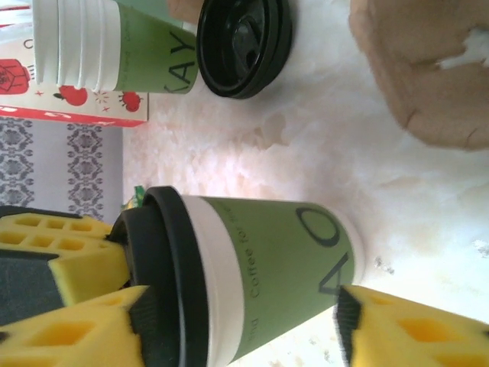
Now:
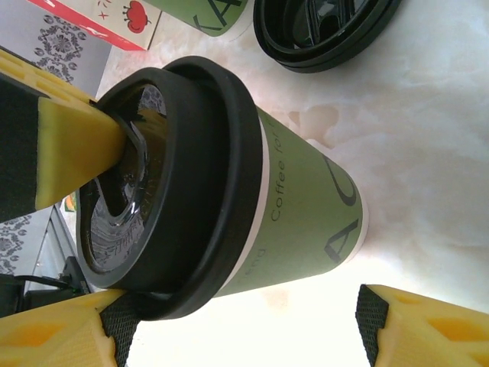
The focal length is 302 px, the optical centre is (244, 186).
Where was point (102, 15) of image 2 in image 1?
[105, 109]
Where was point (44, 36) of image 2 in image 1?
[71, 140]
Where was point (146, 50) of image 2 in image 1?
[147, 121]
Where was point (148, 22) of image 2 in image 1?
[141, 99]
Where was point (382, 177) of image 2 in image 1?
[326, 152]
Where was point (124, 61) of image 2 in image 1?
[134, 136]
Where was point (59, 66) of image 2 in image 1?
[89, 159]
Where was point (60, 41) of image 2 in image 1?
[84, 140]
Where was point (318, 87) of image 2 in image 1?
[266, 103]
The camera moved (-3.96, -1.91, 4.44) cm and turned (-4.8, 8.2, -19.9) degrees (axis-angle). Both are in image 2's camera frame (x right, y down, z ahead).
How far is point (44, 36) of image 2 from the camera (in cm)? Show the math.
Same point in image 1: (71, 140)
Lens distortion: small
Without the rotation = (71, 140) rotated by (4.8, -8.2, 19.9) degrees = (38, 37)
Shift in x = 38 - 44 = -6 px, too small to triangulate
Depth by eye ≈ 54.0 cm
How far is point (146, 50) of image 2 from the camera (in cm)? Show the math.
Same point in image 1: (147, 121)
Lens distortion: small
Without the rotation = (147, 121) rotated by (4.8, -8.2, 19.9) degrees = (130, 51)
Shift in x = 130 - 146 = -16 px
Pixels from centre = 130 - 244 = -114 px
Depth = (focal length × move right - pixels from centre × move ahead) / shift = (302 × (-3.96) - (-114) × 4.44) / (-16) = (-1195.92 - (-506.16)) / (-16) = -689.76 / (-16) = 43.1 cm
